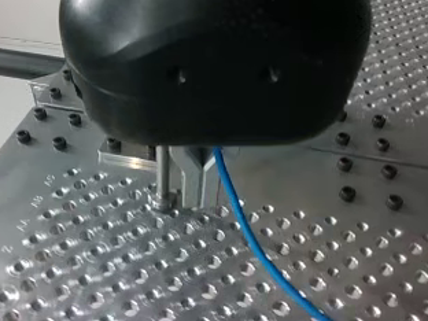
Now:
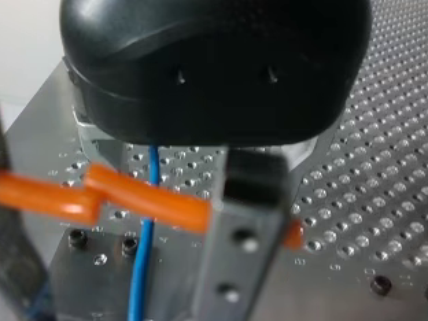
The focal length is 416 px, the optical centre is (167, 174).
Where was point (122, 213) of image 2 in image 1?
hidden
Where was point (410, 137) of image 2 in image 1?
[396, 37]
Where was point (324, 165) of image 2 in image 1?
hidden
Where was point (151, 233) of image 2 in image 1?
hidden
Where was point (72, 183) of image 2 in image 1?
hidden
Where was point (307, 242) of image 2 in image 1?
hidden
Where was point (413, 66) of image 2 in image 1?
out of view
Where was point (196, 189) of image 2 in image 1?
hidden
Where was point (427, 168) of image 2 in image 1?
[402, 56]
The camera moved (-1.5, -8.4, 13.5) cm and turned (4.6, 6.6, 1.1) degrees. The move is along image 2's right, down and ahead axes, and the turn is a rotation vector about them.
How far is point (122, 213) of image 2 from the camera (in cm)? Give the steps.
Match in image 1: hidden, so can't triangulate
Estimated depth ~ 26.2 cm
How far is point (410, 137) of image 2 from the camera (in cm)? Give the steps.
Match in image 1: (396, 37)
Lens distortion: small
Corrected for the turn = (396, 37) rotated by (-4.6, -6.6, -1.1) degrees = (331, 76)
Disparity in x = 331 - 410 = -79 px
Pixels from centre = 331 - 167 = 164 px
Depth = (focal length * move right - pixels from centre * move ahead) / disparity = (416 * (-1.5) - 164 * 13.5) / (-79) = (-624 - 2214) / (-79) = -2838 / (-79) = 35.9 cm
